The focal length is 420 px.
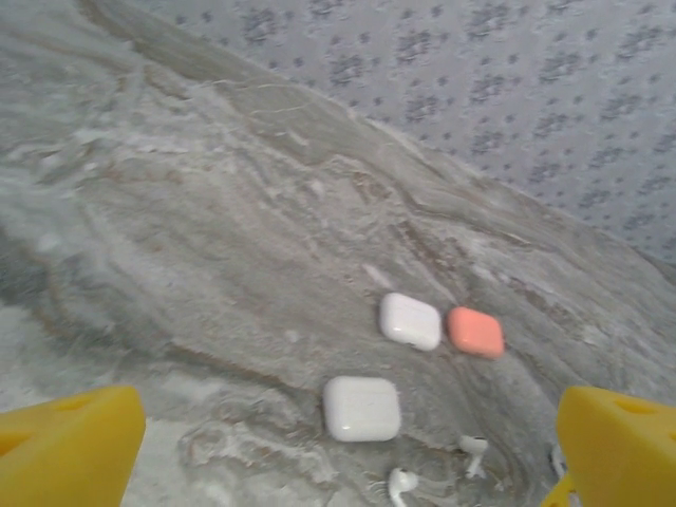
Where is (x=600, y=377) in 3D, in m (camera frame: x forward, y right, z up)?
(0.472, 0.305, -0.143)

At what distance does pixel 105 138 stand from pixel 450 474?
383mm

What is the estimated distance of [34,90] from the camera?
331 millimetres

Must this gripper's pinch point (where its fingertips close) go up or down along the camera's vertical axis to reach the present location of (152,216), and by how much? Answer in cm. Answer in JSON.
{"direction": "up", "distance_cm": 6.4}

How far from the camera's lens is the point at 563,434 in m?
0.091

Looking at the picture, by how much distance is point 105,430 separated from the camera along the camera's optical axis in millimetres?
80

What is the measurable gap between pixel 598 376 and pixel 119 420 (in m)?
0.530

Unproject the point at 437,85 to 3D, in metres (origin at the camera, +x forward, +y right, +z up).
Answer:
(0.535, 0.132, 0.219)

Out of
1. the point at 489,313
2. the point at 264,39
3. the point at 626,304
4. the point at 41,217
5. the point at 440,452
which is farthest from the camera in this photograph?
the point at 626,304

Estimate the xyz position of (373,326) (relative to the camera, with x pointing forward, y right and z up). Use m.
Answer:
(0.360, 0.033, -0.063)

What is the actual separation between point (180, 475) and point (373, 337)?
179 mm

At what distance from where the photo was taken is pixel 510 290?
48.3 centimetres

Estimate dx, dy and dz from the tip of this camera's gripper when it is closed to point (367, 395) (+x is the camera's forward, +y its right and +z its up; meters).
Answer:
(0.202, 0.020, -0.067)

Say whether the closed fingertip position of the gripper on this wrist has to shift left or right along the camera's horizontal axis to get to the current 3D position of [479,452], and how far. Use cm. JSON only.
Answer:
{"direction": "right", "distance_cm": 11.2}

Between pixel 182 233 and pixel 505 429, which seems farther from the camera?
pixel 505 429

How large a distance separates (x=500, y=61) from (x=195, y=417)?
1.689ft

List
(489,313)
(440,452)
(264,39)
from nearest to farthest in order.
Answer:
(440,452) → (489,313) → (264,39)

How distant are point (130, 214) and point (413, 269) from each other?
0.866ft

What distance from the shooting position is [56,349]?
0.789 feet

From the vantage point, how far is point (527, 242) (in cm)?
56.4

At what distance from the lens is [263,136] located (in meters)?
0.430

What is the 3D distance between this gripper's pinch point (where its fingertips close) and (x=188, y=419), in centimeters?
19.7

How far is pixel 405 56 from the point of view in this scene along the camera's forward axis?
1.680ft

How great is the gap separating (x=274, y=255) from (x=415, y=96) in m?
0.328

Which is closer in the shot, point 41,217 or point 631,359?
point 41,217

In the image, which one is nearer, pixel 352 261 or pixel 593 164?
pixel 352 261

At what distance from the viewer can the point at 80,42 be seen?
1.260 feet
